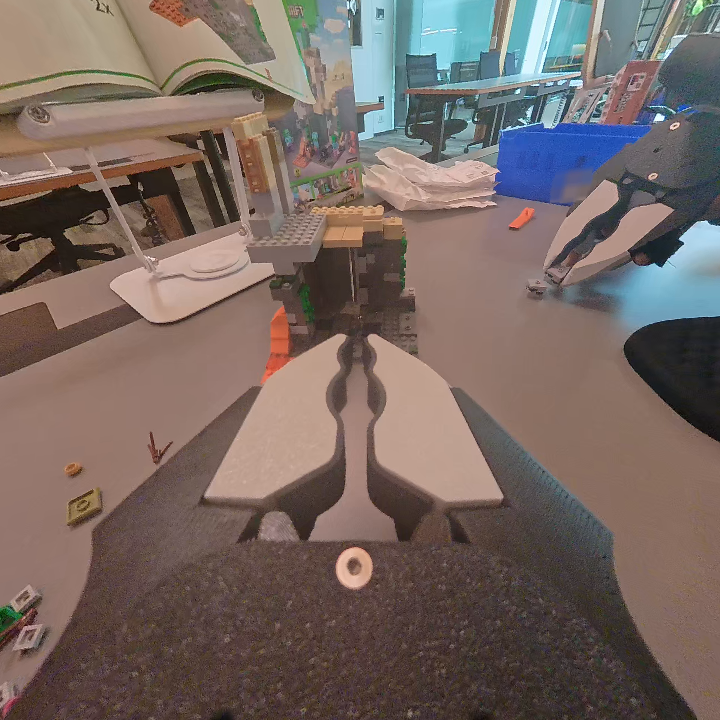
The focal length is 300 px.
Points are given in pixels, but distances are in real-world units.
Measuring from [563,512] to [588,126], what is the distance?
82.0cm

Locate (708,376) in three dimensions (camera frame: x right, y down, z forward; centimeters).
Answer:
(24.0, 1.2, 20.9)

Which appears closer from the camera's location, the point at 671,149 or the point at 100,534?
the point at 100,534

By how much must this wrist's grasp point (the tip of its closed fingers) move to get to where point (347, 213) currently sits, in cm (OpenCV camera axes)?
(-0.9, -11.5, 11.3)

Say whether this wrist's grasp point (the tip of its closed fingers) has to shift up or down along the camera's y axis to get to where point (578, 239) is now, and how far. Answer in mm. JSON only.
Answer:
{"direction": "up", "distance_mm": 111}

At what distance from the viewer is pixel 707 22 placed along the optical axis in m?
3.110

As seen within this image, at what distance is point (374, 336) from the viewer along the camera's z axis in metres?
0.123

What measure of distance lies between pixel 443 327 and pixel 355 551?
264 mm

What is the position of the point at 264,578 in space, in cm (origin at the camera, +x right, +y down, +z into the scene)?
(-1.5, 3.4, 4.8)

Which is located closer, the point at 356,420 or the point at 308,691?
the point at 308,691

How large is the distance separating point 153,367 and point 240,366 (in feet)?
0.264

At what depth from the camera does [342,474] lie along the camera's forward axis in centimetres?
7.6

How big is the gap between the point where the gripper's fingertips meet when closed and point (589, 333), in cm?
25.0

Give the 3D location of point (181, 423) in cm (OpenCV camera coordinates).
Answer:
(-13.3, 4.7, 22.5)

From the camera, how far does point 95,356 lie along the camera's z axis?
0.286 meters

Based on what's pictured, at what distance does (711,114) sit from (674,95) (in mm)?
67

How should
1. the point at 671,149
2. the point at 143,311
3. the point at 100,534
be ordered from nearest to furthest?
the point at 100,534
the point at 671,149
the point at 143,311

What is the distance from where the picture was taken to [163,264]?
16.41 inches

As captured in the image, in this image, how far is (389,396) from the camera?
9.1 centimetres

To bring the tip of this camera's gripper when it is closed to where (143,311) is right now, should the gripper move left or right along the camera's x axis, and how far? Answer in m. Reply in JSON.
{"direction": "left", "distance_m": 0.237}

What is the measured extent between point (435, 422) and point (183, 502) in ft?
0.203

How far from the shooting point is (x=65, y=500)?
0.610ft

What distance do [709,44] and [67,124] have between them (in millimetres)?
452

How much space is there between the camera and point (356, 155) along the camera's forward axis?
57.3 centimetres

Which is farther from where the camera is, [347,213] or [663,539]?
[347,213]

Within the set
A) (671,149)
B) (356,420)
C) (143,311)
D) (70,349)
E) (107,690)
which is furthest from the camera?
(143,311)

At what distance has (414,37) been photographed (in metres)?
4.683
